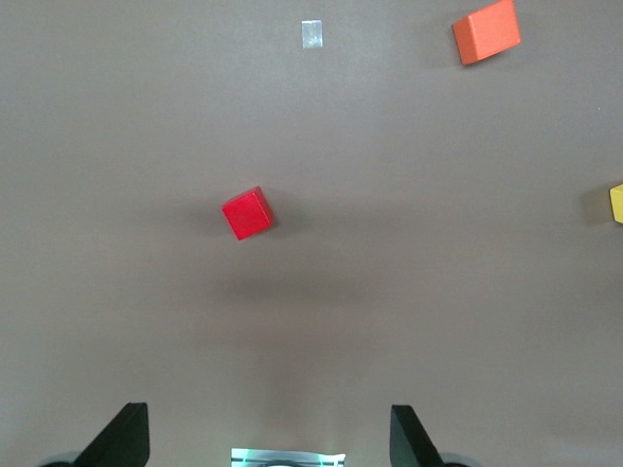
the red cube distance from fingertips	38.3 centimetres
